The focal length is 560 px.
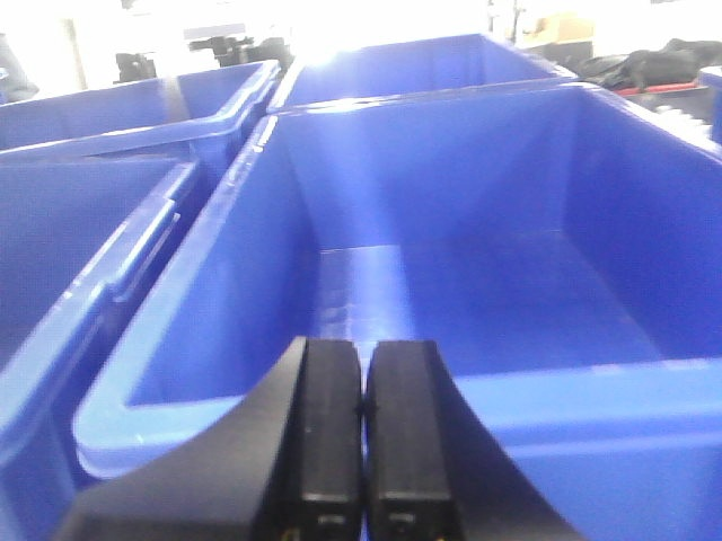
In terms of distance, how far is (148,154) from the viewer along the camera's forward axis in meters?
0.512

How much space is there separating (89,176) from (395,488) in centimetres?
50.5

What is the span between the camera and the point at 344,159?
60.6 cm

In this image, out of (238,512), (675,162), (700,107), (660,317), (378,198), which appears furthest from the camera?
(700,107)

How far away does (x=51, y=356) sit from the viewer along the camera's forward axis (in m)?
0.254

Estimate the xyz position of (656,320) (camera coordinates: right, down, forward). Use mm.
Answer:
(239, 58, 438)

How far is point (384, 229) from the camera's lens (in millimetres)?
636

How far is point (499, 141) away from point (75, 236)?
1.420 ft

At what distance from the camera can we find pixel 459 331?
1.597 ft

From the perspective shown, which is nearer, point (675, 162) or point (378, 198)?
point (675, 162)

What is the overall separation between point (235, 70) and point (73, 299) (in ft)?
1.822

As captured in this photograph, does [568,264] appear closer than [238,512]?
No

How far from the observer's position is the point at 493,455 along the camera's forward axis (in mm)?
81

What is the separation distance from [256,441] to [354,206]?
1.814 feet

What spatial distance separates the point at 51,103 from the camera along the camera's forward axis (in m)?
0.806

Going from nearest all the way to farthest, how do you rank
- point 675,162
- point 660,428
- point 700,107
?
point 660,428 < point 675,162 < point 700,107

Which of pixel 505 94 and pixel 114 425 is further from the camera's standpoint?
pixel 505 94

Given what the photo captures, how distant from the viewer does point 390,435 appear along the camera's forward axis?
0.085 meters

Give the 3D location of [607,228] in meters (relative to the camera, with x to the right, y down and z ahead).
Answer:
(0.237, -0.016, 0.515)

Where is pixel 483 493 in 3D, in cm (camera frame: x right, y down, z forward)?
(1.7, 3.1, 7.1)

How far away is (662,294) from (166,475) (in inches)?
17.50

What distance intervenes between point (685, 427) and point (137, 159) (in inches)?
18.13

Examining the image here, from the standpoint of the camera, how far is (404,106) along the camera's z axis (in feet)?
1.914
